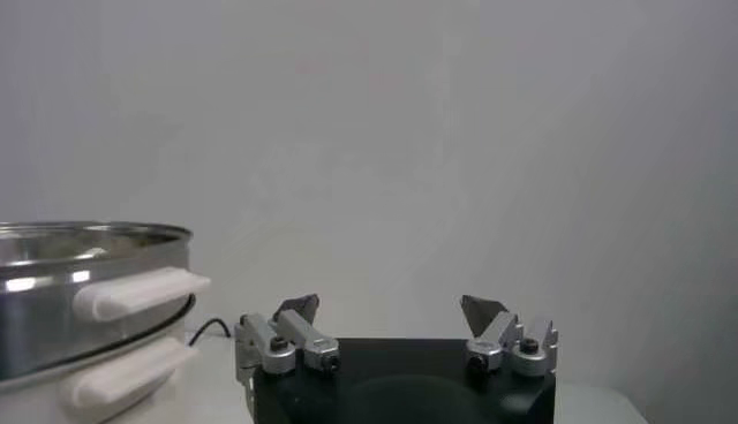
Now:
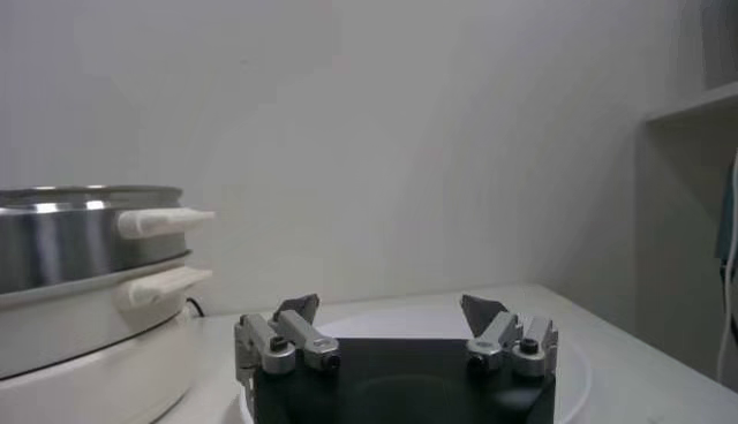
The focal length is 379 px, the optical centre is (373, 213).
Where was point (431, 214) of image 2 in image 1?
[496, 275]
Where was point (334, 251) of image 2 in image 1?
[375, 296]
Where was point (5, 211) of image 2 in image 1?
out of view
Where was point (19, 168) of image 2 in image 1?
[85, 156]
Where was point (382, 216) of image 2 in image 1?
[435, 266]
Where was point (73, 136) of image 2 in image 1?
[133, 130]
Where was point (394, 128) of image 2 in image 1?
[466, 165]
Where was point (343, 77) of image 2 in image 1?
[412, 96]
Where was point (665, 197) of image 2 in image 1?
out of view
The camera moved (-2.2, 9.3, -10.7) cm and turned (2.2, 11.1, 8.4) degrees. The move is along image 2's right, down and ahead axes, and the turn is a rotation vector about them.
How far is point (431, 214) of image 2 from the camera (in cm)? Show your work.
Same point in image 1: (496, 275)
Lens distortion: small
With the camera's turn undone = (496, 275) rotated by (-2.2, -11.1, -8.4) degrees = (428, 274)
Shift in y = 274 - 214 = 60 px
Pixels from centre = 274 - 213 = 61 px
Depth = (focal length * move down - pixels from centre * move ahead) / shift = (379 * 9.3 - 61 * (-10.7)) / 60 = (3524.7 - (-652.7)) / 60 = 4177.4 / 60 = 69.6 cm
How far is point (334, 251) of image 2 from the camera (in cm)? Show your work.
Same point in image 1: (375, 296)
Lens distortion: small
With the camera's turn undone = (375, 296) rotated by (-2.2, -11.1, -8.4) degrees = (314, 317)
Shift in y = 317 - 251 = 66 px
Pixels from centre = 317 - 213 = 104 px
Depth = (focal length * move down - pixels from centre * move ahead) / shift = (379 * 9.3 - 104 * (-10.7)) / 66 = (3524.7 - (-1112.8)) / 66 = 4637.5 / 66 = 70.3 cm
